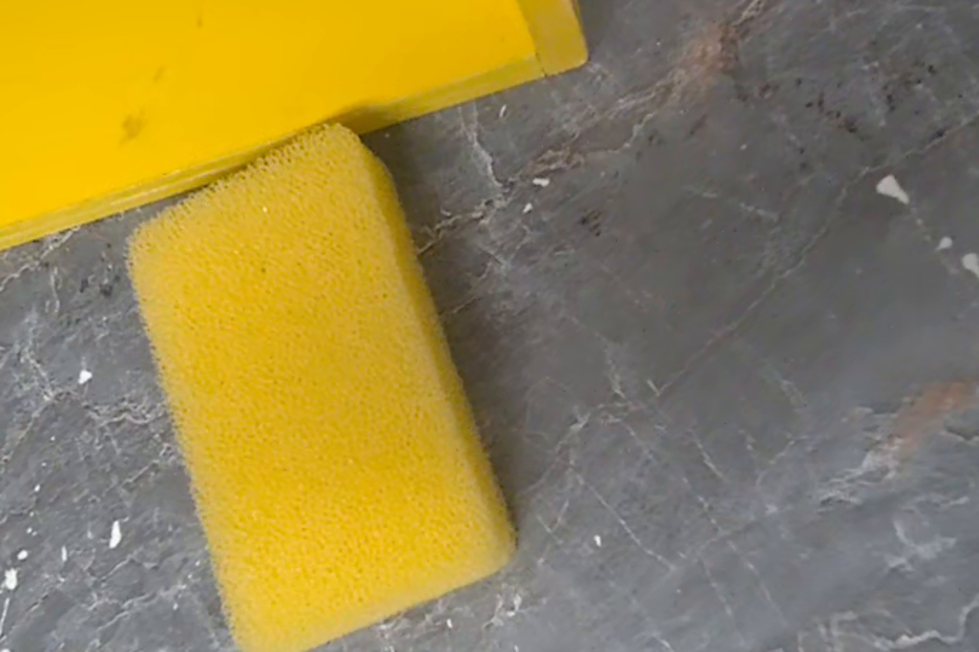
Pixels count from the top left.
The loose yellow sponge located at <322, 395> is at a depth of 0.235 metres.
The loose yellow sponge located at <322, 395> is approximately 0.073 metres in width.
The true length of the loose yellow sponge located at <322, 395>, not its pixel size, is 0.112 metres.
